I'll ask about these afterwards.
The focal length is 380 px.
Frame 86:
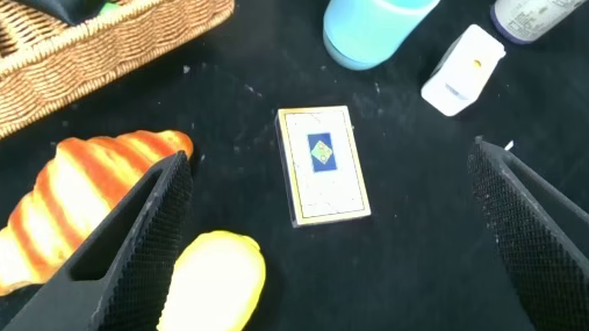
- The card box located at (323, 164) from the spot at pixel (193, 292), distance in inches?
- about 5.6 inches
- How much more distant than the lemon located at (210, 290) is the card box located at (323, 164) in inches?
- about 3.4 inches
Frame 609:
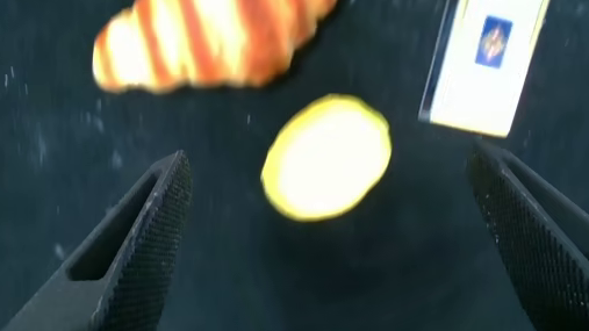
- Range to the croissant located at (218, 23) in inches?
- about 7.4 inches
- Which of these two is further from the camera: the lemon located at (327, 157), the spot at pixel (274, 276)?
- the spot at pixel (274, 276)
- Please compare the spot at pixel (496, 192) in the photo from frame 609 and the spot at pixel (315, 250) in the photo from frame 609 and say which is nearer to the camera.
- the spot at pixel (496, 192) in the photo from frame 609
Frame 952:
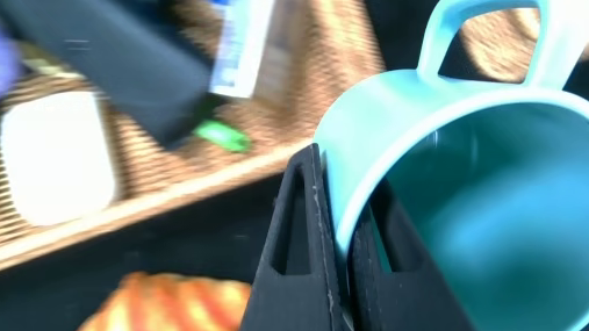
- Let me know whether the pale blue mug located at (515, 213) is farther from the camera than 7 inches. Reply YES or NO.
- NO
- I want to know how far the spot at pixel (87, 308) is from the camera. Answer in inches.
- about 10.8 inches
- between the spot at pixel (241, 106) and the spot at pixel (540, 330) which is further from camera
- the spot at pixel (241, 106)
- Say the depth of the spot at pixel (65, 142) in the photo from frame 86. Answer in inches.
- about 9.6 inches
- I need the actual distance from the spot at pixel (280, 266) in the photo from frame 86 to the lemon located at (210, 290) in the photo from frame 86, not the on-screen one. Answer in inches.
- about 3.0 inches
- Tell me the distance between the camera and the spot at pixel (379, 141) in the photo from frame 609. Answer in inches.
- about 8.2 inches
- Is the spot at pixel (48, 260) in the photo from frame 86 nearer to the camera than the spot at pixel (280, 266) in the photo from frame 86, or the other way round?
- the spot at pixel (48, 260) in the photo from frame 86
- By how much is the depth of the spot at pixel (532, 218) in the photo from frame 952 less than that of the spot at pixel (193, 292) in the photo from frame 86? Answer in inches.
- 3.9 inches
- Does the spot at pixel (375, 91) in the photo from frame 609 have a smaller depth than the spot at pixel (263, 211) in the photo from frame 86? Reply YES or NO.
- YES
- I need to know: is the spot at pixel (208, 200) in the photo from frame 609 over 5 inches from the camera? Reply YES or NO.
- YES
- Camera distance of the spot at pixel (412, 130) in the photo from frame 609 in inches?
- about 10.4 inches
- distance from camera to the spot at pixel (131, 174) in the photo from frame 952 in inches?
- about 10.9 inches
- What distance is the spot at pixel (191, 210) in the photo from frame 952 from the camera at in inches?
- about 11.1 inches
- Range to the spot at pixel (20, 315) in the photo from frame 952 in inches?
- about 10.8 inches
